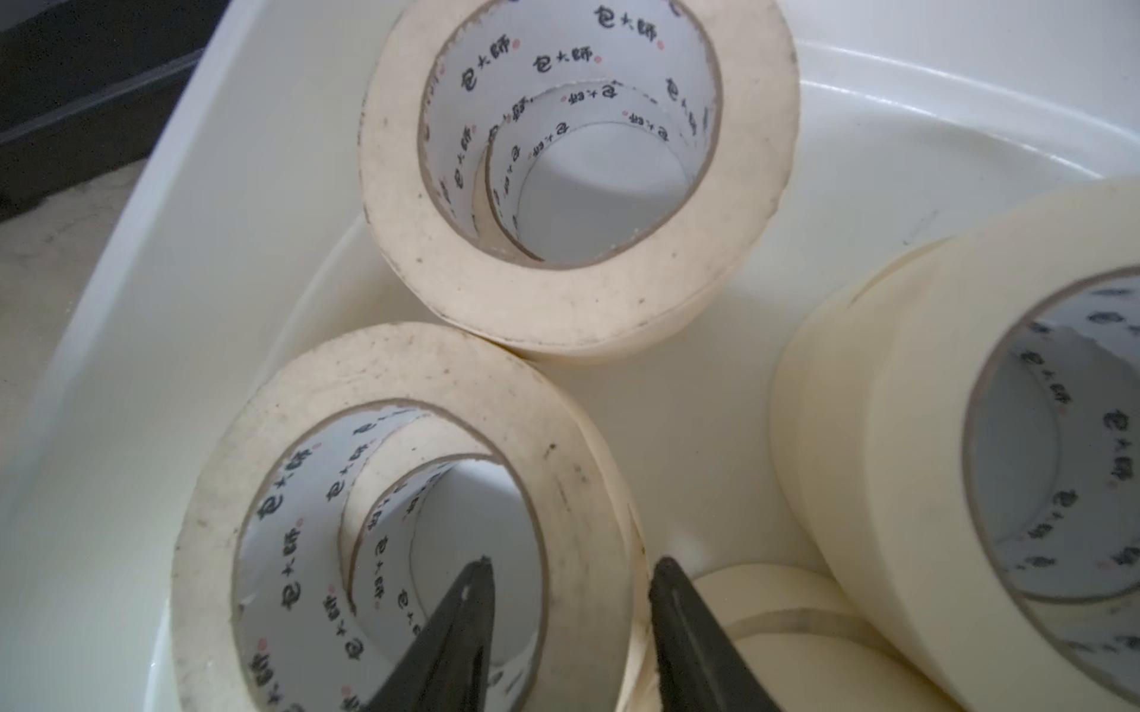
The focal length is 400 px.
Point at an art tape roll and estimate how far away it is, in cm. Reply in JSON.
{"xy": [544, 67], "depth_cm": 13.7}
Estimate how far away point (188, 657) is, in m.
0.098
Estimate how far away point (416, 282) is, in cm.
10.3
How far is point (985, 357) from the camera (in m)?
0.083
